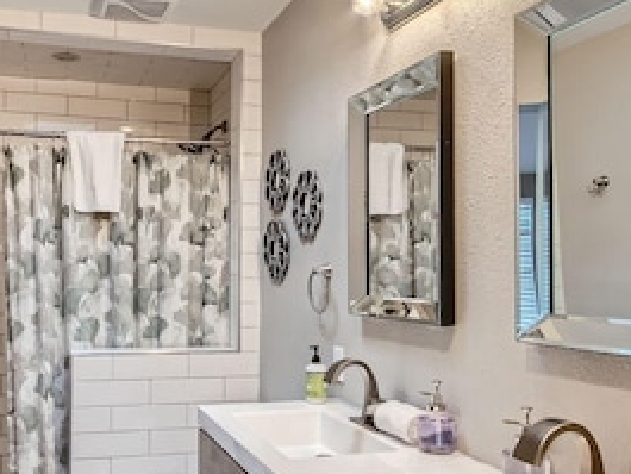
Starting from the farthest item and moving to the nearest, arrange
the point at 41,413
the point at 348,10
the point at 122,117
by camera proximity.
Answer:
the point at 122,117 > the point at 41,413 > the point at 348,10

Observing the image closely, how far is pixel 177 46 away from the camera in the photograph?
117 inches

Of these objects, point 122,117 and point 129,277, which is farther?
point 122,117

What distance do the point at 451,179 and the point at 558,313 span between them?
0.49m

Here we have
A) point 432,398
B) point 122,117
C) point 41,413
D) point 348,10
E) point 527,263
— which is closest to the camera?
point 527,263

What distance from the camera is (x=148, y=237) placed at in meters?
3.07

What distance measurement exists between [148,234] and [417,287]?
1.52m

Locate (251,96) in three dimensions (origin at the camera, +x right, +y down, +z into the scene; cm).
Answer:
(-30, -62, 309)

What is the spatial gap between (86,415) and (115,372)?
0.21 m

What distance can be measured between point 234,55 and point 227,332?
1.24 meters

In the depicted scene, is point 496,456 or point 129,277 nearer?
point 496,456

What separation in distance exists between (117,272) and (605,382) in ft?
6.98

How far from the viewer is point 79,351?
2.88 meters

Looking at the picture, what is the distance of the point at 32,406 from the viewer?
2.83 m

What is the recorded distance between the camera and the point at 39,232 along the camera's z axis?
9.40 ft

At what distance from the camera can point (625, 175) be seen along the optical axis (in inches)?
53.7

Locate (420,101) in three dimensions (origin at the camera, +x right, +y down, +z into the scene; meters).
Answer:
(0.26, -0.36, 1.93)

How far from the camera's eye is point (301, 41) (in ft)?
8.83

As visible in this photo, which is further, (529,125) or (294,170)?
(294,170)

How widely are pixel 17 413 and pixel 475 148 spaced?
2.16 metres

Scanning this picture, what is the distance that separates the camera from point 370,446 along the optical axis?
6.41 feet

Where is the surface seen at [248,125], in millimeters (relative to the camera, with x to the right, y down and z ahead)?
(-310, -491, 3088)

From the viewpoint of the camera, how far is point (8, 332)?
112 inches
